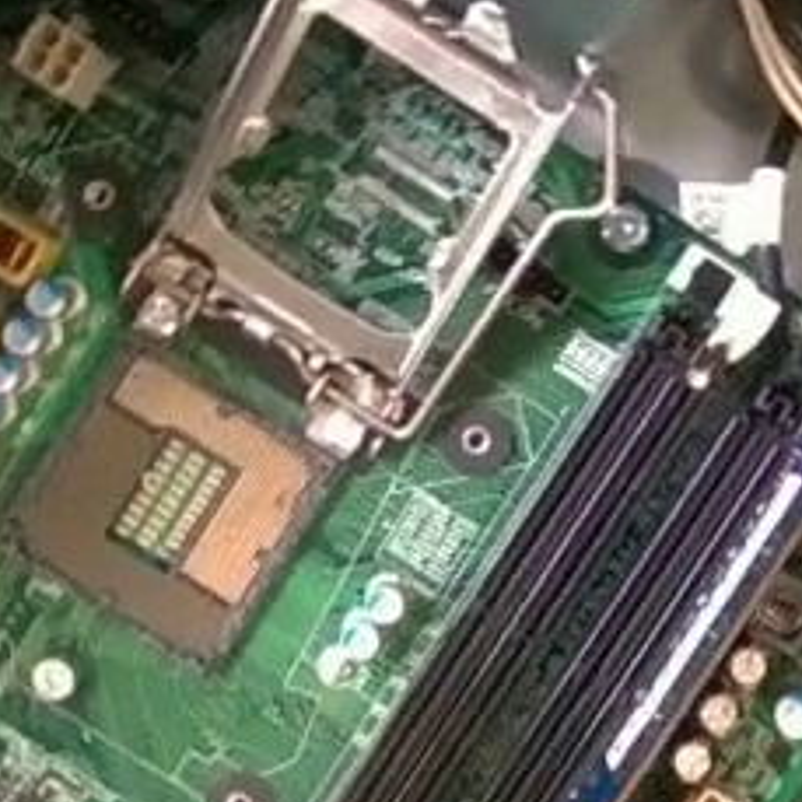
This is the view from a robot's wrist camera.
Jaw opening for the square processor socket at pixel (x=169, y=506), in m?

0.041 meters

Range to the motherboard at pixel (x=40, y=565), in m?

0.233 meters

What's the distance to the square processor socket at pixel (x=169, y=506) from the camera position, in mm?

234 millimeters

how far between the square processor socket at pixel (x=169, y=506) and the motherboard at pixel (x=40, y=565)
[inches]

0.9 inches

